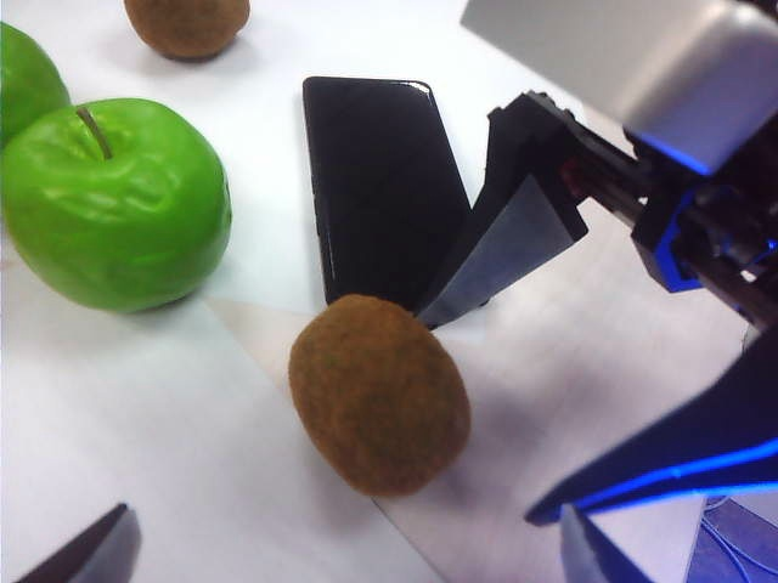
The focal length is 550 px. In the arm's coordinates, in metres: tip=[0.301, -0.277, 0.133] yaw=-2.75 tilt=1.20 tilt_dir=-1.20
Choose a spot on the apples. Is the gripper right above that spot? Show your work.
Apples: at (114, 201)
Going straight down, the gripper lands: below the picture
Error right in the picture ≈ -0.084 m
Error up in the picture ≈ 0.106 m
Picture right, in the arm's axes = (cos(yaw), sin(yaw)) = (cos(-2.75), sin(-2.75)) = (-0.924, -0.382)
Picture up, in the arm's axes = (-sin(yaw), cos(yaw)) = (0.382, -0.924)
Move = error right · picture right + error up · picture up = -0.084 · (-0.924, -0.382) + 0.106 · (0.382, -0.924) = (0.118, -0.066) m
Goal = tip + move = (0.301, -0.277) + (0.118, -0.066) = (0.419, -0.343) m
Length of the move = √(0.118² + (-0.066)²) = 0.135 m
Lined up (within 0.02 m)? 0.135 ≥ 0.02, so no
